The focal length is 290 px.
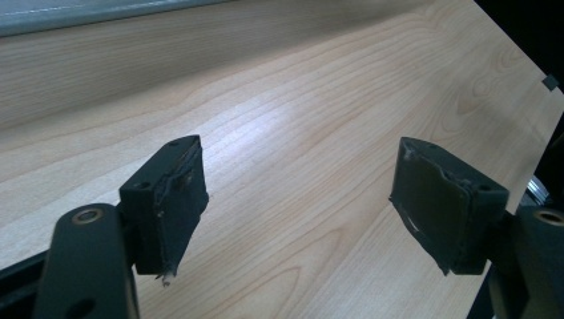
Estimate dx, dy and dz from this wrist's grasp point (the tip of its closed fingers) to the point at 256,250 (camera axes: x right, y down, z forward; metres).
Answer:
(-0.019, 0.054, 0.051)

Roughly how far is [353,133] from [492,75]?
0.291m

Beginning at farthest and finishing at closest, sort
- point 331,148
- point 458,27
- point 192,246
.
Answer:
point 458,27
point 331,148
point 192,246

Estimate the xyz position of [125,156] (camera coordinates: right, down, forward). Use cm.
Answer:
(-8.3, -0.2, 15.3)

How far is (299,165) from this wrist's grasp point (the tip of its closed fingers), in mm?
87

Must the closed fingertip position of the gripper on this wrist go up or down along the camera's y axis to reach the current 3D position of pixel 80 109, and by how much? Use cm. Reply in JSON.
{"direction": "up", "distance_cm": 2.2}

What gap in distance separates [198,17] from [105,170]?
0.446 feet

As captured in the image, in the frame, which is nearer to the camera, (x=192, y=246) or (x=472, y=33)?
(x=192, y=246)

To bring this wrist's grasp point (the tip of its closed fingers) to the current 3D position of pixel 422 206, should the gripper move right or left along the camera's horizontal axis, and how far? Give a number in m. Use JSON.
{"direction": "right", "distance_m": 0.040}

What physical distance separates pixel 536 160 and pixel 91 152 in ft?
1.420

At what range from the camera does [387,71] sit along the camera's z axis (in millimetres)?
286

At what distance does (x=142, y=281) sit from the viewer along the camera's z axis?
0.132 meters

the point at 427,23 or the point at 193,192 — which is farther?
the point at 427,23

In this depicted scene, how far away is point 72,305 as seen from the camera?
0.158 feet

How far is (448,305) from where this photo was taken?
0.193 meters

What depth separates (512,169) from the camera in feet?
0.986

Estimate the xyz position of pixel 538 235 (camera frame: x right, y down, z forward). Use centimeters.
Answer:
(5.5, 1.6, 6.2)

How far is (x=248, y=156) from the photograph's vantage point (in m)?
0.182

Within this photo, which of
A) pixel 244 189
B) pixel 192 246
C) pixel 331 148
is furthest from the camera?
pixel 331 148

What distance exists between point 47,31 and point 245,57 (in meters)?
0.120

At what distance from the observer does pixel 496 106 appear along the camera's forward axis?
347 millimetres

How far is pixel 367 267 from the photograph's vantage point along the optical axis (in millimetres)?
180

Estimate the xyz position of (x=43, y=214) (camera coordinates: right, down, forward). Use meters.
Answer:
(-0.107, 0.025, 0.128)

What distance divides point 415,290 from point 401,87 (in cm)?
18.6

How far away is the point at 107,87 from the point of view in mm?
165

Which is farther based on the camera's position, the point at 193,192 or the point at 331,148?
the point at 331,148
